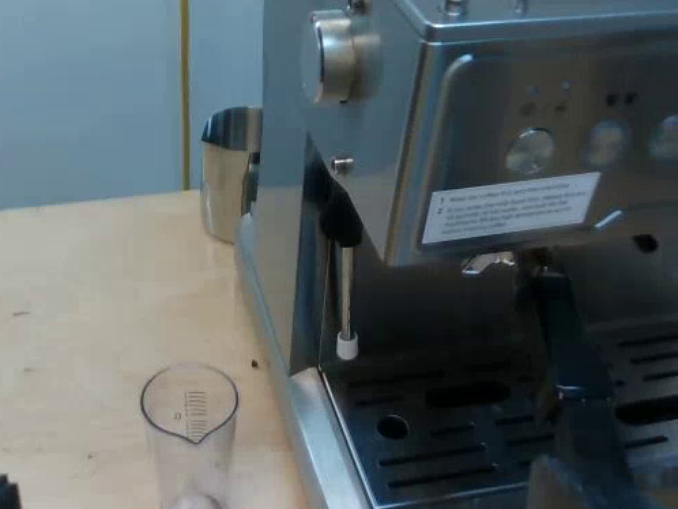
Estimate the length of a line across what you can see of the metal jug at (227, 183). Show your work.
Real size ~ 11.1 cm
Opposite edges: (224, 241), (233, 108)
Apparent size = sqrt((233 - 224)**2 + (241 - 108)**2) = 133 px
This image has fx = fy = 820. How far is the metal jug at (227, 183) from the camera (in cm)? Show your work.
Distance from the camera = focal length * real size / apparent size = 820 * 11.1 / 133 = 68.4 cm
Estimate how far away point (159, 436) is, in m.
0.419
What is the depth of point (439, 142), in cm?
29.9
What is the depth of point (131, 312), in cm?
64.9
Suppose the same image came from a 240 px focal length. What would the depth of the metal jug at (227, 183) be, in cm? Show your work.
Distance from the camera = focal length * real size / apparent size = 240 * 11.1 / 133 = 20.0 cm
